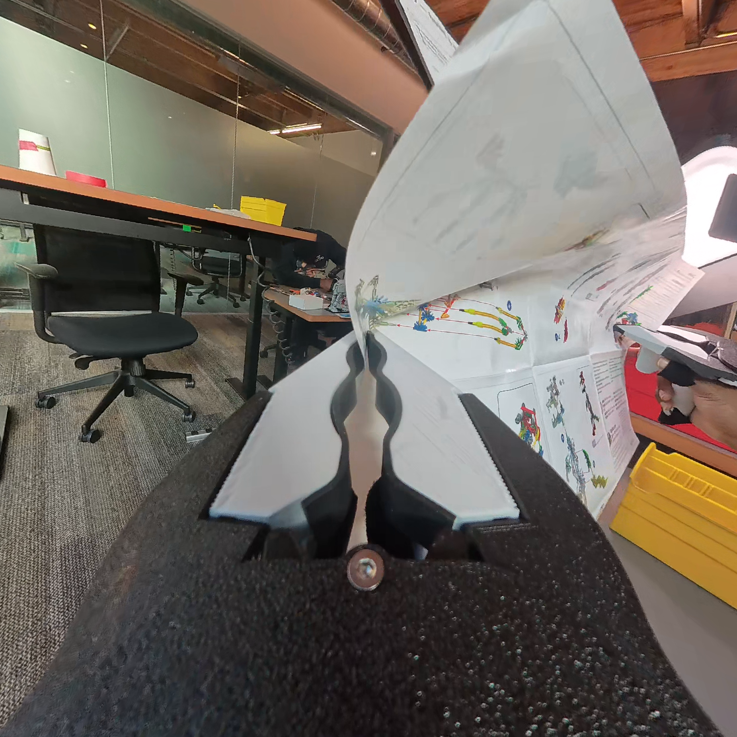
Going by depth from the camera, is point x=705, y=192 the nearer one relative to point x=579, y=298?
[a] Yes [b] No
b
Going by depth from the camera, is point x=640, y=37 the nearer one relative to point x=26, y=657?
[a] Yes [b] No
b
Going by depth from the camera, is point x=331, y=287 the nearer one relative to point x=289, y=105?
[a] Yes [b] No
a
